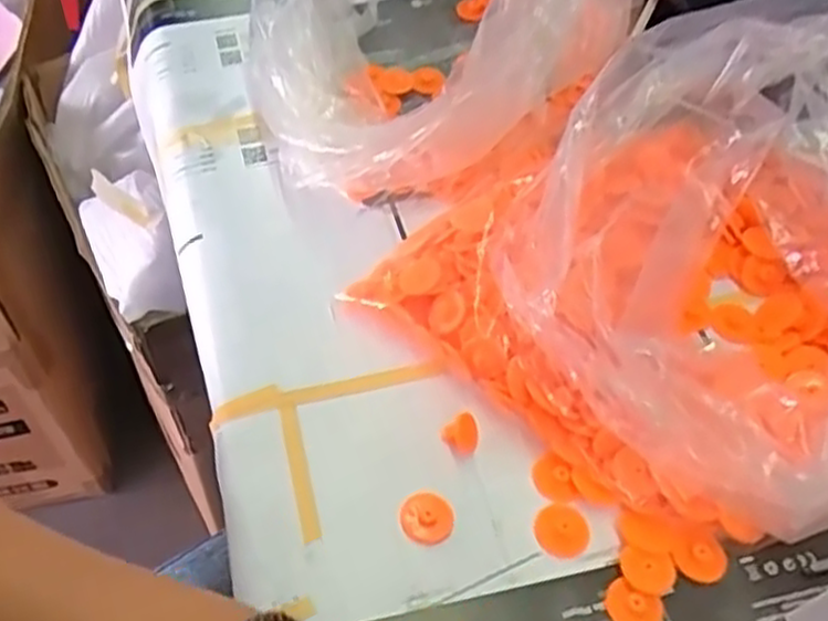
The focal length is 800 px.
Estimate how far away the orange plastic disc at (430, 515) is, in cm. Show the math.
Edges: (399, 518), (454, 518)
Real span ≈ 2.4 cm
Span in pixels = 454 − 399 = 55 px
Depth = focal length × real span / span in pixels = 800 × 2.4 / 55 = 34.9 cm
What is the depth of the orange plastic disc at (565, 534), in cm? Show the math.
Edges: (533, 531), (589, 531)
Real span ≈ 2.4 cm
Span in pixels = 589 − 533 = 56 px
Depth = focal length × real span / span in pixels = 800 × 2.4 / 56 = 34.3 cm
